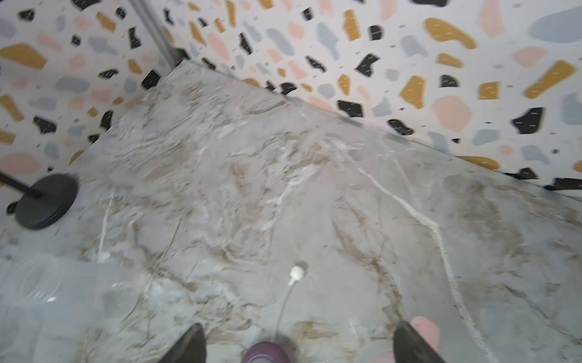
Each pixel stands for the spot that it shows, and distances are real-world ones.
direct distance the point at 224,167–the point at 211,182 ... 4 cm.
how much farther the point at 154,120 is than the point at 158,193 ... 11 cm.
the point at 158,193 / the point at 108,71 distance ... 36 cm.
the point at 211,182 distance from viewpoint ... 48 cm.
the point at 461,125 vs the point at 336,311 nearer camera ... The point at 336,311.
the point at 224,167 z distance from camera ... 49 cm.
